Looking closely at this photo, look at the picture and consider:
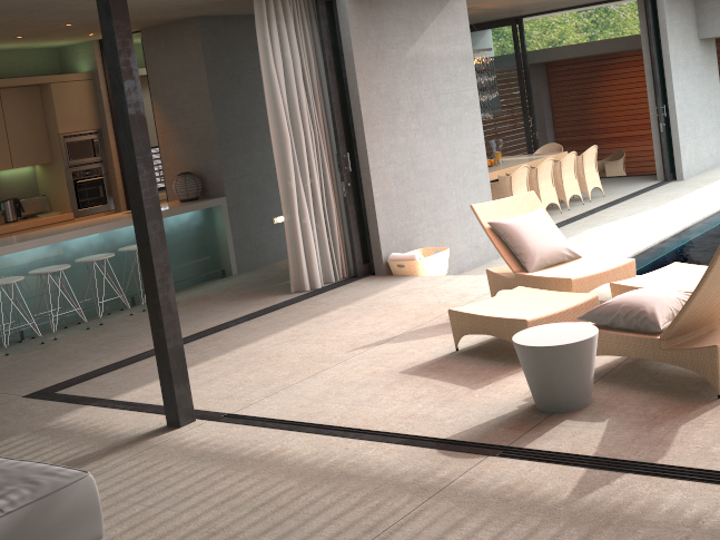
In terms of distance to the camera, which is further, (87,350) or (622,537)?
(87,350)

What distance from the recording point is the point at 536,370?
207 inches

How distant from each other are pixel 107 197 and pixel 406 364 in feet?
22.9

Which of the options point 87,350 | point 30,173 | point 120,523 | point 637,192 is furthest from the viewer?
point 637,192

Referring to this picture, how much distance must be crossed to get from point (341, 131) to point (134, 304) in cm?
280

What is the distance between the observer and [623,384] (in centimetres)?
558

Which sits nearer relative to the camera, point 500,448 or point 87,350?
point 500,448

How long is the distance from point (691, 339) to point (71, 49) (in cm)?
946

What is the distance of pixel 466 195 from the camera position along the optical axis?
11229 millimetres

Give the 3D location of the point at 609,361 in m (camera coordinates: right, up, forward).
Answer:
(1.54, -0.57, 6.06)

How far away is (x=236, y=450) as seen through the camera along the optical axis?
18.1 feet

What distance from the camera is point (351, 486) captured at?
4.75 metres

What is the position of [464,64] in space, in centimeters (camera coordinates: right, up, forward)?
(121, 238, 1121)

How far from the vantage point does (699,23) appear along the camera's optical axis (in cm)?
1686

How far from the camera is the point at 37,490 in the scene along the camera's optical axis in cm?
419

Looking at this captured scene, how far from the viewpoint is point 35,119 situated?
39.5 ft

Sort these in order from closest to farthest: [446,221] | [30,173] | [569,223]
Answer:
[446,221] < [30,173] < [569,223]

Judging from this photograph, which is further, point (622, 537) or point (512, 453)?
point (512, 453)

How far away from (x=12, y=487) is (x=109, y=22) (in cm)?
270

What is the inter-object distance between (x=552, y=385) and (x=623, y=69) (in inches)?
683

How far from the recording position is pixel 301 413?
6032mm

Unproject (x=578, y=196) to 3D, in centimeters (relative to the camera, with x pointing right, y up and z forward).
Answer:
(361, 121, 1604)

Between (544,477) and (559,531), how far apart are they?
54 cm
